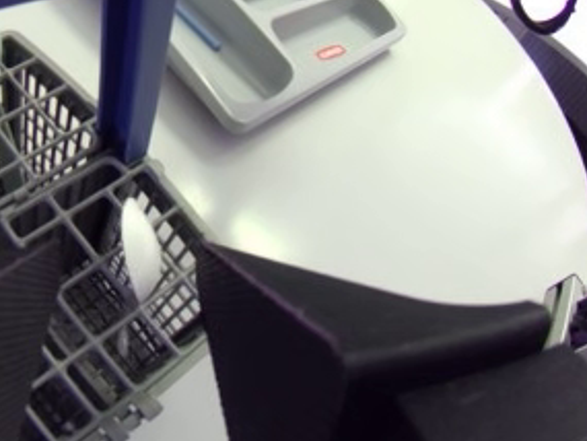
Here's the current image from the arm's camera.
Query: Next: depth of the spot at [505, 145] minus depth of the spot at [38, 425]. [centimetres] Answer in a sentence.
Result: Seen from the camera, the spot at [505, 145] lies further off than the spot at [38, 425] by about 41.5cm.
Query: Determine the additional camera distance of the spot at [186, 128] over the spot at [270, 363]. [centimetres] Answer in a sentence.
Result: The extra depth of the spot at [186, 128] over the spot at [270, 363] is 25.1cm.
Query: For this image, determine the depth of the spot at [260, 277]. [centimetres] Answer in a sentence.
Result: The depth of the spot at [260, 277] is 8.1cm.
